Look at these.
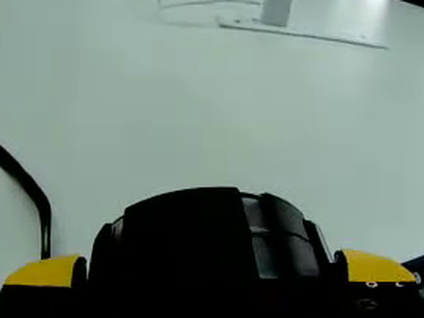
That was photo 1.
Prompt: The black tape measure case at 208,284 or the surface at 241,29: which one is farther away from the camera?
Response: the surface at 241,29

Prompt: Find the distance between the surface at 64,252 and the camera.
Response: ~165mm

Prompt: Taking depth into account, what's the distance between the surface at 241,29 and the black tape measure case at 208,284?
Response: ~436mm

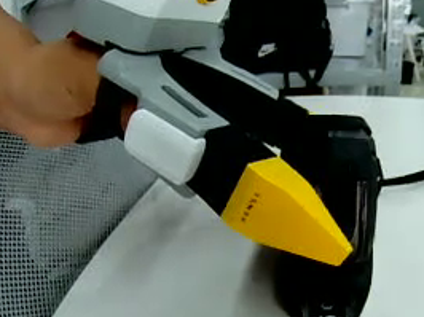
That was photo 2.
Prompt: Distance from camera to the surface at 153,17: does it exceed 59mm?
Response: yes

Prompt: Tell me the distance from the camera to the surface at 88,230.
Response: ~276mm

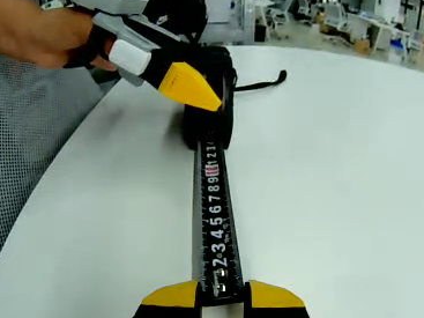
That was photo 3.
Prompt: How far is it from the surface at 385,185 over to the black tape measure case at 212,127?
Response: ~171mm

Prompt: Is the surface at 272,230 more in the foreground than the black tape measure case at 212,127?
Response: yes

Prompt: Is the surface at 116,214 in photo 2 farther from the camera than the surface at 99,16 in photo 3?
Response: yes

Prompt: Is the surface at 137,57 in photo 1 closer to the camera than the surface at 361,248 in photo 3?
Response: no

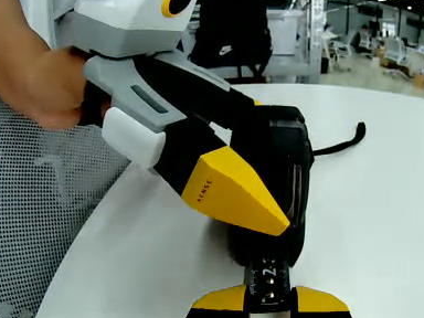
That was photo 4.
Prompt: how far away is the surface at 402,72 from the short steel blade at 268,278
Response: ~4506mm

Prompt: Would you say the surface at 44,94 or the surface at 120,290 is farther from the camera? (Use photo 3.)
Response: the surface at 44,94

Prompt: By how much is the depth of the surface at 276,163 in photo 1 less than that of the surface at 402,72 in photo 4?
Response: 2617mm

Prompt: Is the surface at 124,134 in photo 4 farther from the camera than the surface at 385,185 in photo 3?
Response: no

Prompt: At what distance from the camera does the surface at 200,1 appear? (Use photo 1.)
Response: ~548mm

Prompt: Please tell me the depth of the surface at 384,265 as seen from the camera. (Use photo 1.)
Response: ~96mm

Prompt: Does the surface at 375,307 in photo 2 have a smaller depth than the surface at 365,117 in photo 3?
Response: yes

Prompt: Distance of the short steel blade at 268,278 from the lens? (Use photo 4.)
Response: ~108mm

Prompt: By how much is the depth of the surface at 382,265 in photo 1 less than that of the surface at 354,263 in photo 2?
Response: 36mm

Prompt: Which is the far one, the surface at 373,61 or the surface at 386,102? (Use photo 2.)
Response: the surface at 373,61

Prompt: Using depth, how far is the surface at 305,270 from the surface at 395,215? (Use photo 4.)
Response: ~94mm

